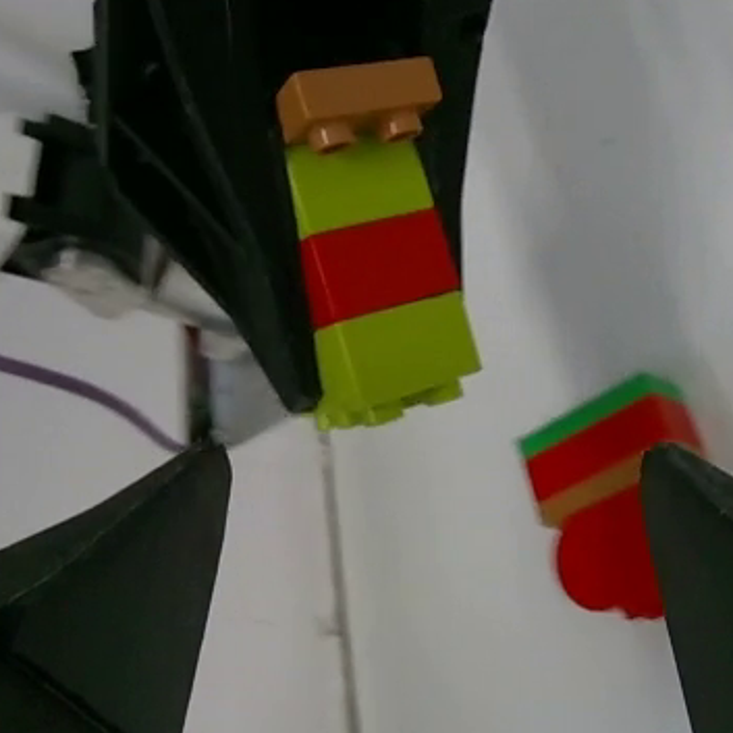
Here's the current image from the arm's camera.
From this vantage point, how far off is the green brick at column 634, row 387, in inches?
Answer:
Roughly 12.2 in.
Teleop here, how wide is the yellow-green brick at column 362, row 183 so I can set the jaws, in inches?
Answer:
Roughly 0.6 in.
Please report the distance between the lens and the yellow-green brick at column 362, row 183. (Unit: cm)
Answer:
Roughly 17.6 cm.
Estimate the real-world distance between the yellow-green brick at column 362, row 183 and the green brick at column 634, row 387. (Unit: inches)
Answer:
Roughly 6.7 in.
